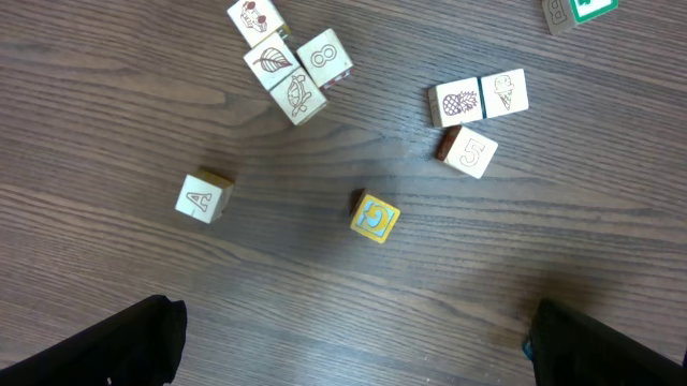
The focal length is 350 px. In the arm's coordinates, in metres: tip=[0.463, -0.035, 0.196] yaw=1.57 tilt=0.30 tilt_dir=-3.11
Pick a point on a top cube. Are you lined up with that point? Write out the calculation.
Top cube: at (244, 15)
Where the gripper would land: (345, 197)
Error right in the picture ≈ -0.072 m
Error up in the picture ≈ 0.134 m
Picture right, in the arm's axes = (cos(yaw), sin(yaw)) = (cos(1.57), sin(1.57)) = (0.001, 1.000)
Picture up, in the arm's axes = (-sin(yaw), cos(yaw)) = (-1.000, 0.001)
Move = error right × picture right + error up × picture up = -0.072 × (0.001, 1.000) + 0.134 × (-1.000, 0.001) = (-0.134, -0.072) m
New position = tip + move = (0.463, -0.035) + (-0.134, -0.072) = (0.329, -0.107) m
Distance to move = √((-0.134)² + (-0.072)²) = 0.152 m
Lined up (within 0.02 m)? 0.152 ≥ 0.02, so no
